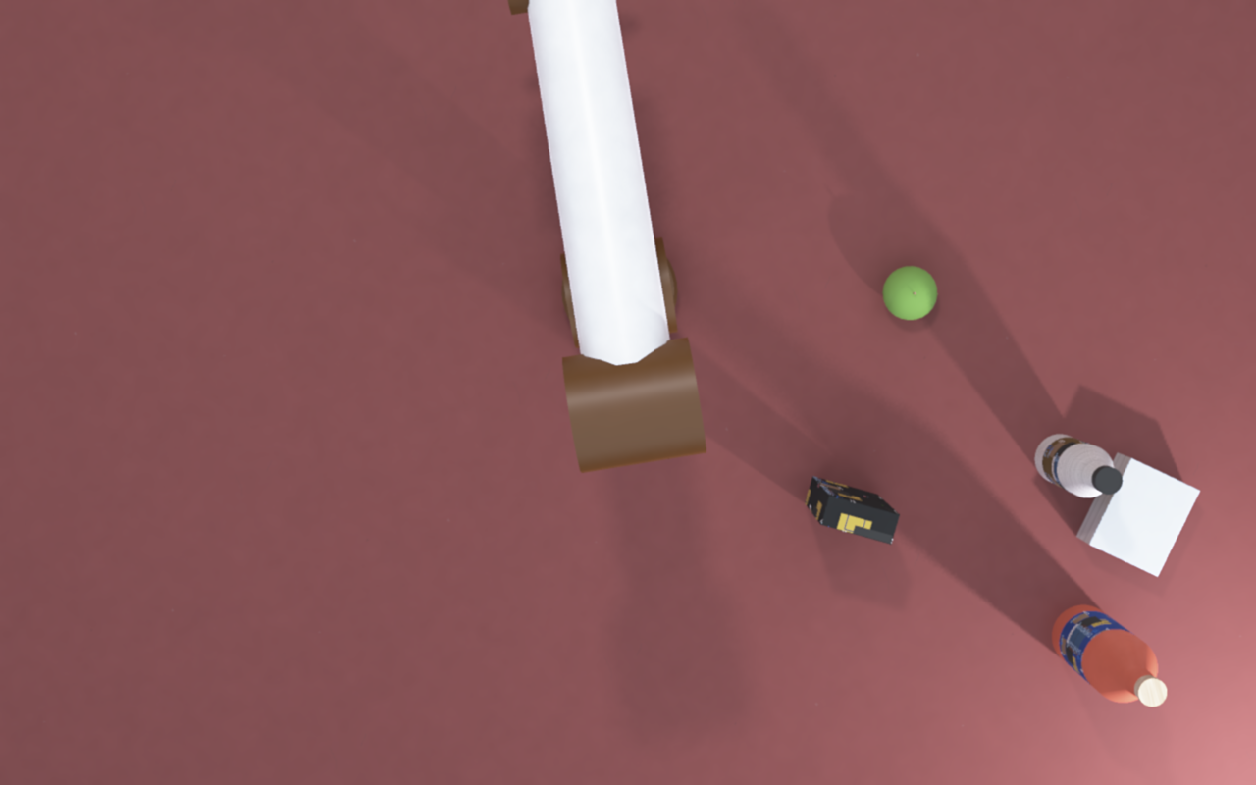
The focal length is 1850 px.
Operator: What's the range from the camera to the box at (1139, 515)? No need to be exact.
Robot: That's 219 centimetres.
Operator: What's the spatial distance between the box at (1139, 515) and the bottle at (1108, 655)? No need to be exact.
Robot: I get 21 centimetres.
Operator: what is distance between pixel (901, 270) and pixel (654, 340)
No need to be exact.
Robot: 64 centimetres or so.
Operator: which one closer to camera, pixel (654, 340) or pixel (646, 145)?
Robot: That's pixel (654, 340).
Operator: What's the depth of the bottle at (1108, 655) in this frame? No need to be exact.
Robot: 205 centimetres from the camera.
